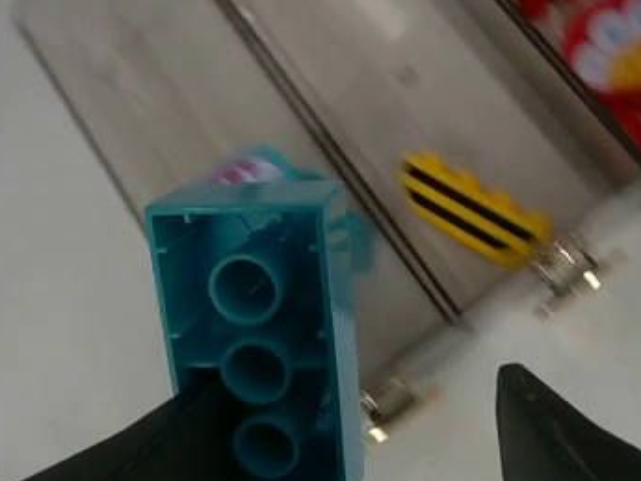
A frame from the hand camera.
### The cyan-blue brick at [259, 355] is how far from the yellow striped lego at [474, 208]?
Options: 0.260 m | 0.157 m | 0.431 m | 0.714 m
0.157 m

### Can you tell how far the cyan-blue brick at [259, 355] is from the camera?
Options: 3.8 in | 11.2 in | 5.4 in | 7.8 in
5.4 in

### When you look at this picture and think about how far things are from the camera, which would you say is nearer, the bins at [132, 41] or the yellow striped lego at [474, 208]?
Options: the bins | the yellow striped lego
the yellow striped lego

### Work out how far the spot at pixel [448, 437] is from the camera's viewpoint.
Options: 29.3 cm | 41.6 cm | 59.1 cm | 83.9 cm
29.3 cm

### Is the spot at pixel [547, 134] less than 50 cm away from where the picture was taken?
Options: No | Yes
Yes

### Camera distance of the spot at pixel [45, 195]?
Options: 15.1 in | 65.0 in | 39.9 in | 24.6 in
15.1 in

